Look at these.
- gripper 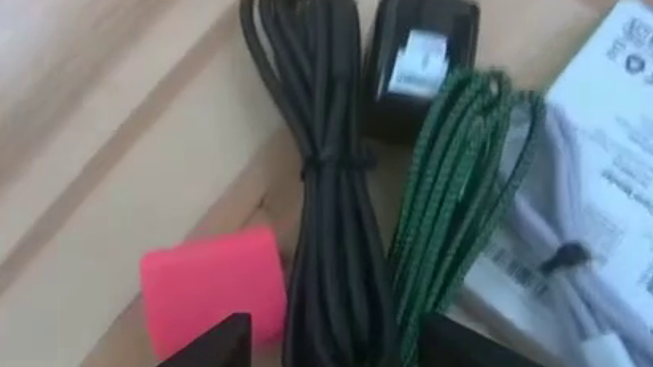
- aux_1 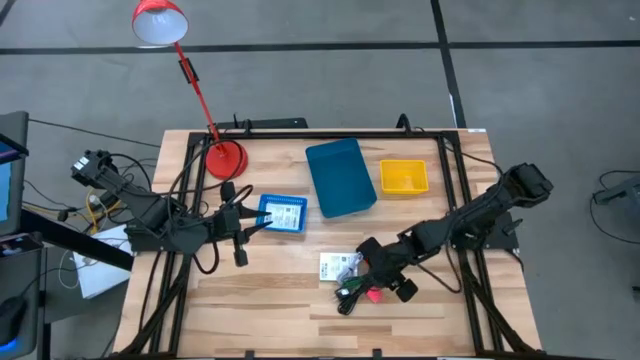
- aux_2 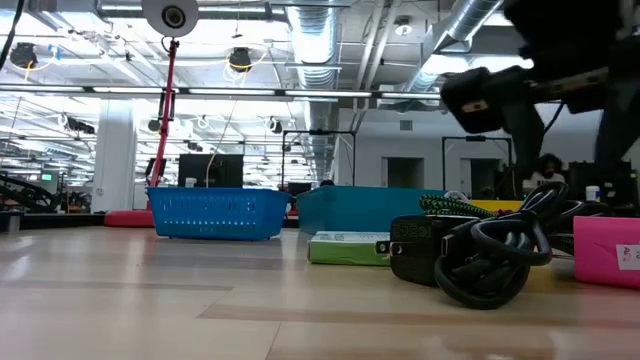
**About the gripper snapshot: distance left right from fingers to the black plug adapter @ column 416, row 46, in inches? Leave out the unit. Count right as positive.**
+1.1

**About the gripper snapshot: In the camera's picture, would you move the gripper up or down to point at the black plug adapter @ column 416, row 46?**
up

